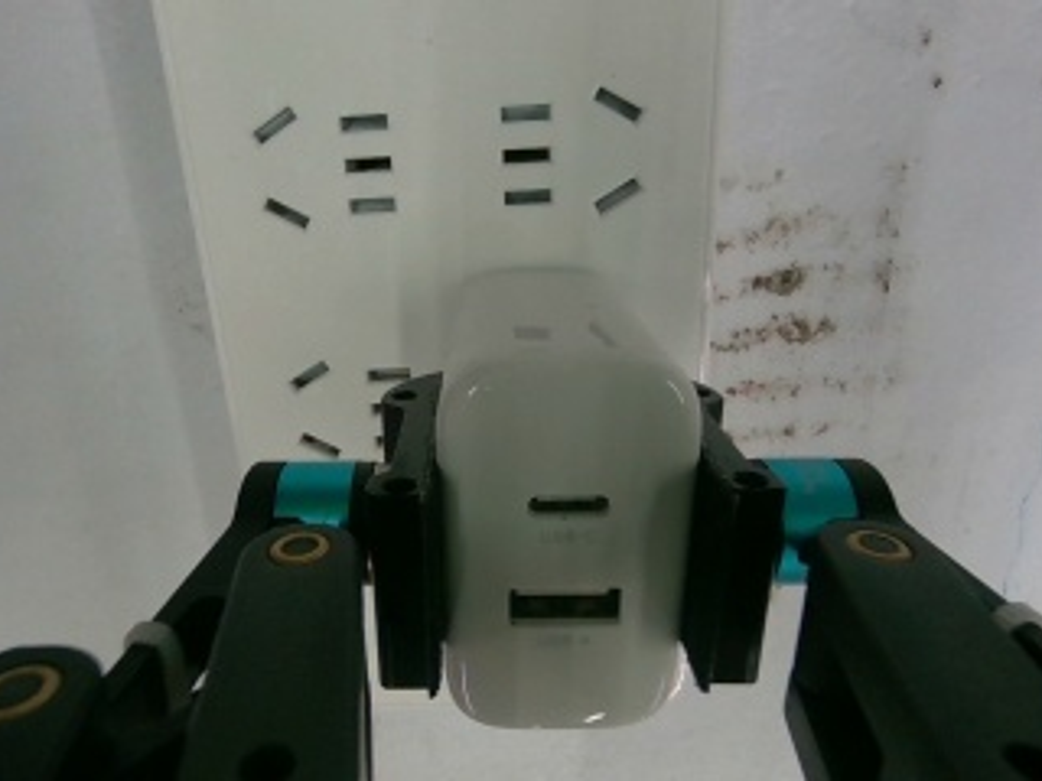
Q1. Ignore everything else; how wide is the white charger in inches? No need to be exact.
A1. 1 in

